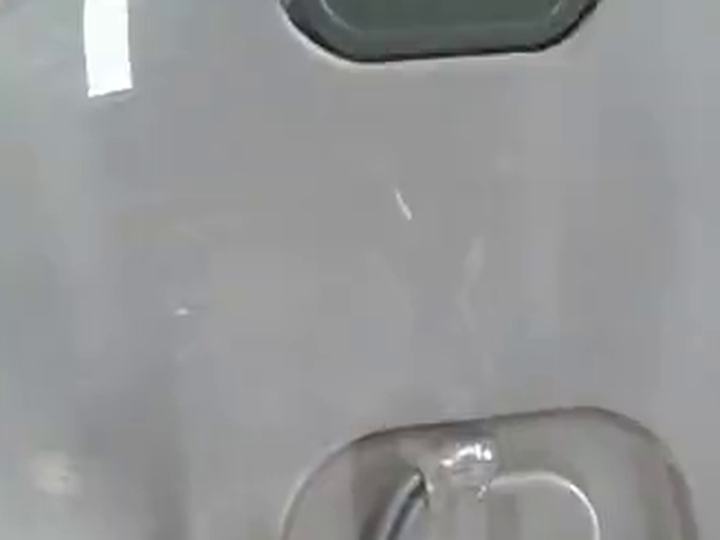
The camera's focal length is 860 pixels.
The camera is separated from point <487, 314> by 178mm.
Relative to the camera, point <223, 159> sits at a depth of 172mm.
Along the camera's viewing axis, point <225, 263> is 173mm out.
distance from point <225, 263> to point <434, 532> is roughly 72mm
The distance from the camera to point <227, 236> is 173mm.
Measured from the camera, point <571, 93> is 177mm away.
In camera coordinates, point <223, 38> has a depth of 172mm.
